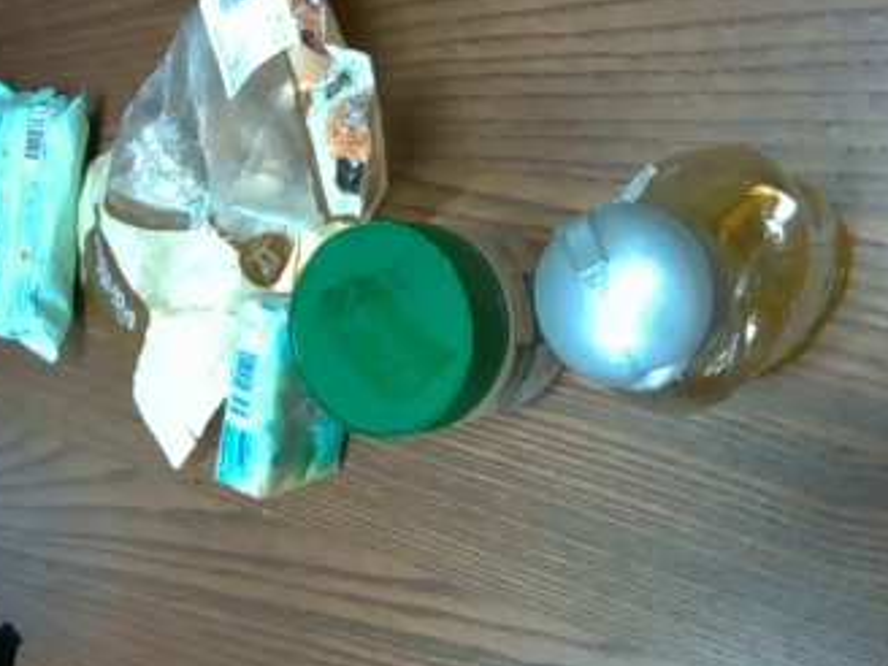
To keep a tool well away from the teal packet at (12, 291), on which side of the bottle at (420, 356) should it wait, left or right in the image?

right

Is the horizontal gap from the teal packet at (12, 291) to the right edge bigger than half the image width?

yes

